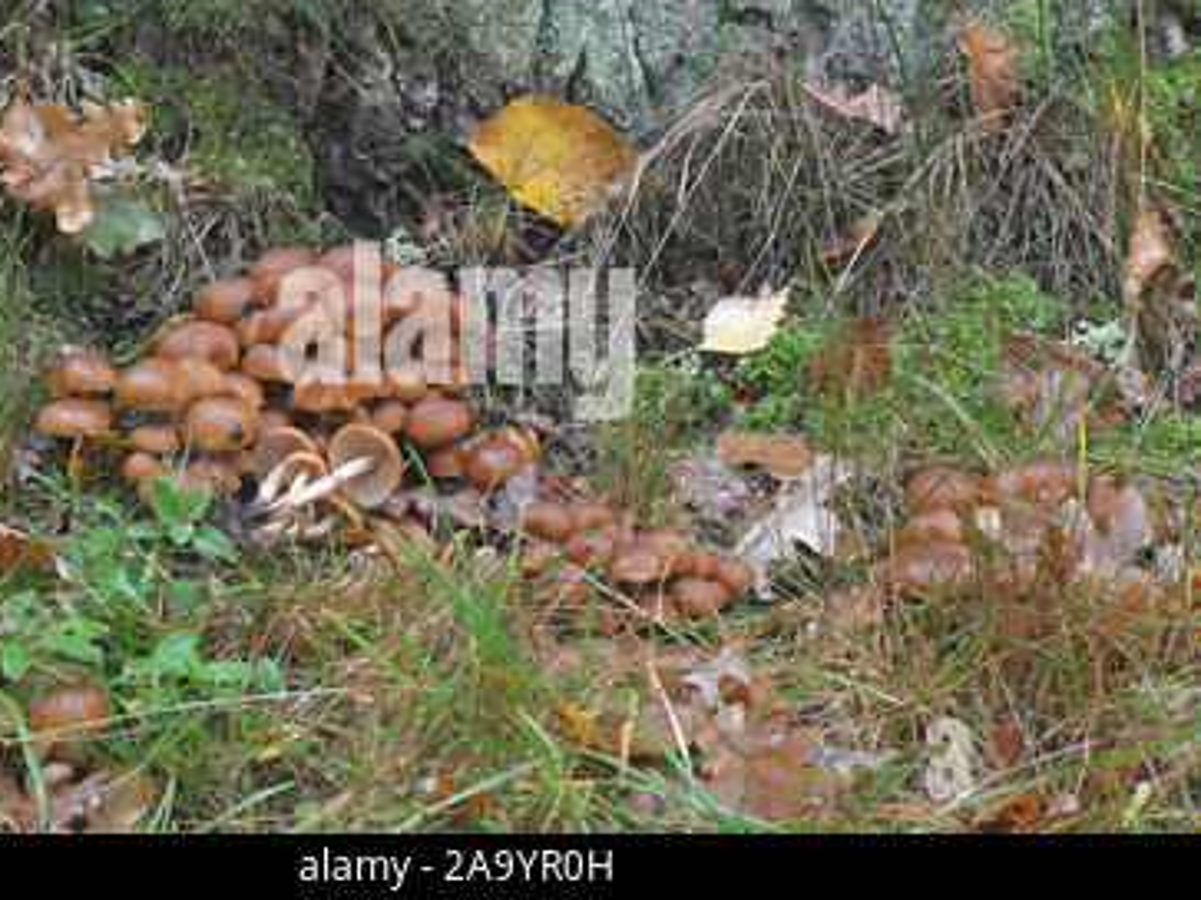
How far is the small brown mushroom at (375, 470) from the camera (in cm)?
343.6
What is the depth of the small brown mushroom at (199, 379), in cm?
337.3
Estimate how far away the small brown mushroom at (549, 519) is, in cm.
328.1
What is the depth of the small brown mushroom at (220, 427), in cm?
331.4
